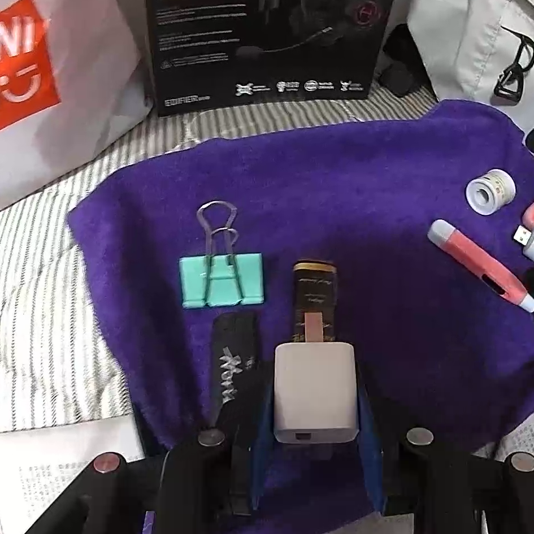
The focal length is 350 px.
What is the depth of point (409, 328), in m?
0.19
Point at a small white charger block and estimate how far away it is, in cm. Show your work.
Location: (313, 373)
Endpoints: (274, 393), (356, 393)
Size in pixels = 356 - 274 = 82 px
Actual size ~ 2.5 cm
Depth = focal length * actual size / size in pixels = 350 * 2.5 / 82 = 10.7 cm
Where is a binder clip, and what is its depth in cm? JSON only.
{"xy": [229, 279], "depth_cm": 17.4}
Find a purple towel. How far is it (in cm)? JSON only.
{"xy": [351, 195], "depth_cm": 23.4}
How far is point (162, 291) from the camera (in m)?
0.17
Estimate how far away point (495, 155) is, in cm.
26.9
